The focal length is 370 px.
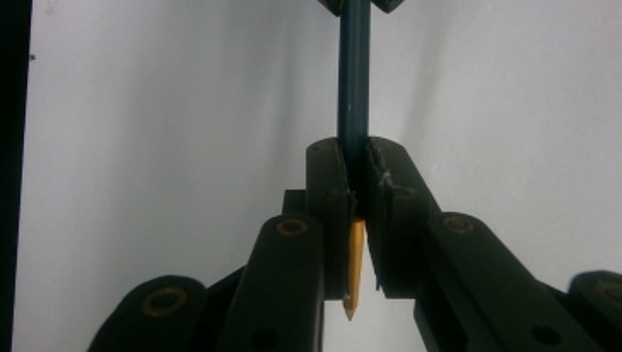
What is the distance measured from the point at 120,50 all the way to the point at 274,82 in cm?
6.3

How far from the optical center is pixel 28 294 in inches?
6.56

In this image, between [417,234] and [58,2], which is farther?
[58,2]

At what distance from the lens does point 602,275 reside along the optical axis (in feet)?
0.198

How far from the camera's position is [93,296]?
167 millimetres

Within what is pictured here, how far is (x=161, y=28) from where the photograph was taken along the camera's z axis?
0.152 metres

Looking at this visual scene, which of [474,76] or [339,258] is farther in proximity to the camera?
[474,76]

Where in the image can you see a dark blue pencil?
(354, 79)

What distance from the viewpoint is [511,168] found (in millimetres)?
161

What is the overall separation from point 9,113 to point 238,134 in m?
0.093

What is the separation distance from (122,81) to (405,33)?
0.118m

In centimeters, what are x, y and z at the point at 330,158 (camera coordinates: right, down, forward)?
(0.5, -0.4, 9.2)

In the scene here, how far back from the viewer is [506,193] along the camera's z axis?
16.3 cm

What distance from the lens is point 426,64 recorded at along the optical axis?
155 mm

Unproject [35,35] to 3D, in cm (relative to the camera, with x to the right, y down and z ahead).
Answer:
(-11.0, -5.6, 15.2)

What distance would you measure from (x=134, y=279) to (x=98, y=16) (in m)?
0.111

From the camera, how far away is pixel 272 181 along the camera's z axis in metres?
0.161
